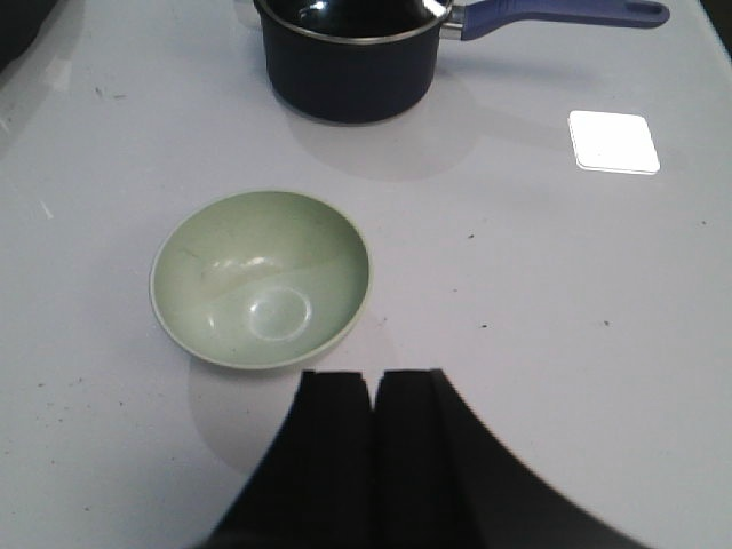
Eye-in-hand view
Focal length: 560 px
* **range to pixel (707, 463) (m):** 0.35
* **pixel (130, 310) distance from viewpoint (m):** 0.39
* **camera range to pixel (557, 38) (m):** 0.62
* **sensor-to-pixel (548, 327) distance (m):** 0.40
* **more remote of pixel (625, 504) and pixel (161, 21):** pixel (161, 21)
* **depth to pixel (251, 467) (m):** 0.33
